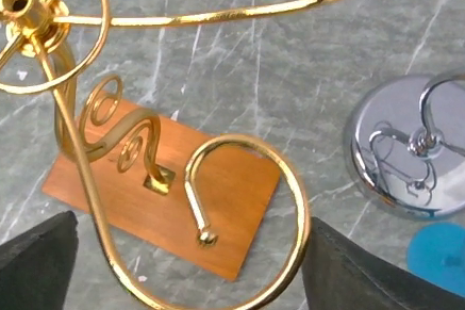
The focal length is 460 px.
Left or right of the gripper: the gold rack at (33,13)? I'm going with left.
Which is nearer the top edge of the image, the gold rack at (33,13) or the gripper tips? The gold rack at (33,13) is closer to the top edge than the gripper tips.
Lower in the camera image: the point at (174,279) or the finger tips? The point at (174,279) is lower in the camera image.
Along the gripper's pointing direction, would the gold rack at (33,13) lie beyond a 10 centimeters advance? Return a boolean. False
